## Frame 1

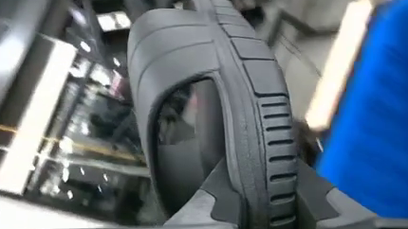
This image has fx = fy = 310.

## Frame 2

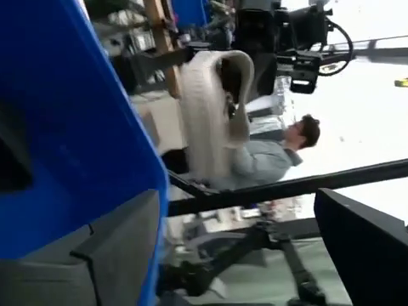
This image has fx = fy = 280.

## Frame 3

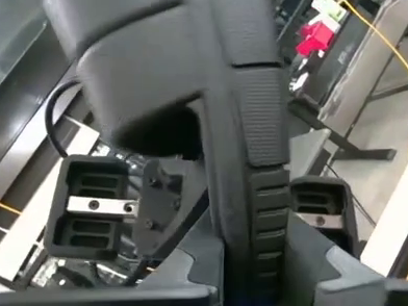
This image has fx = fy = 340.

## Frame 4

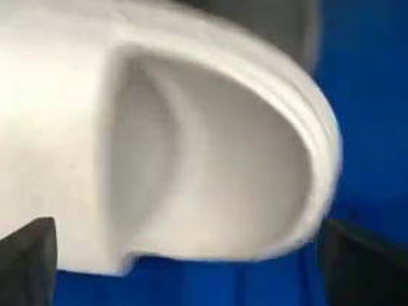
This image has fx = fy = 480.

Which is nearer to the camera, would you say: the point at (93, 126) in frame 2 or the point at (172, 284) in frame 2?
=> the point at (93, 126) in frame 2
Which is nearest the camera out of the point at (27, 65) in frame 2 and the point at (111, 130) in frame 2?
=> the point at (27, 65) in frame 2
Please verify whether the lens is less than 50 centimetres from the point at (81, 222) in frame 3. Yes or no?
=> yes
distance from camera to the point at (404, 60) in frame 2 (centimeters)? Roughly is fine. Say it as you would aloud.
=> one hundred eighty-four centimetres
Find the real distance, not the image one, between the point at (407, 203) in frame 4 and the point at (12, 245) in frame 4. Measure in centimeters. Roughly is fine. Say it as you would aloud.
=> twenty-four centimetres
